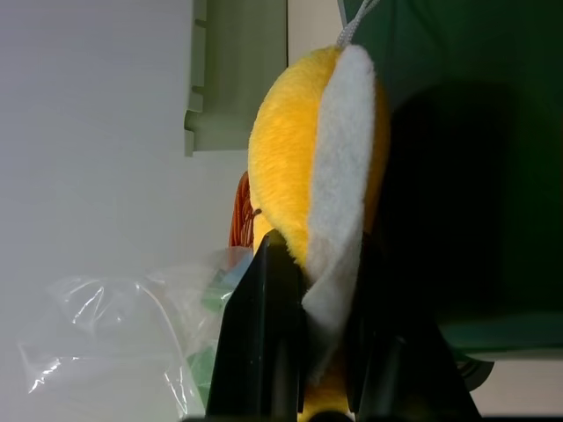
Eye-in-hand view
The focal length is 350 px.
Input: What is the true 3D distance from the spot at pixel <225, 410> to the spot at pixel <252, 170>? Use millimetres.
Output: 57 millimetres.
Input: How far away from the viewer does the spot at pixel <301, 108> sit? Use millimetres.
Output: 80 millimetres.
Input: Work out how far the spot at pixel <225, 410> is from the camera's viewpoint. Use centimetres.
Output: 5.2 centimetres.
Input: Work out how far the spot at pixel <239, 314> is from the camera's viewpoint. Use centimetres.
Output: 6.1 centimetres.
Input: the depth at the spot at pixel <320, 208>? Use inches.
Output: 2.8 inches.
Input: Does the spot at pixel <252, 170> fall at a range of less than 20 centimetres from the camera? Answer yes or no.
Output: Yes.
